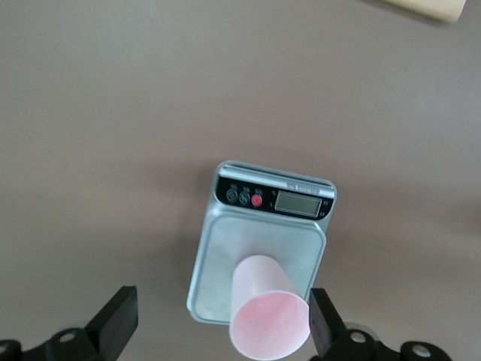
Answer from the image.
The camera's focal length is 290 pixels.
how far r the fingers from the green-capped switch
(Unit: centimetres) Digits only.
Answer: not in the image
